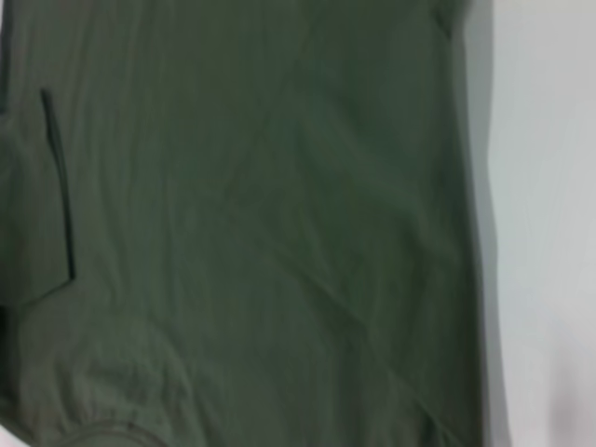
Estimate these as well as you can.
Query: How far back from the lens is point 33,433 in inches?
Result: 17.8 inches
Query: Tell me the distance from the viewpoint to point 380,26. (in inches)
Result: 10.7 inches
Query: Please report the distance between the lens and point 411,157. (in inches)
Result: 10.0 inches
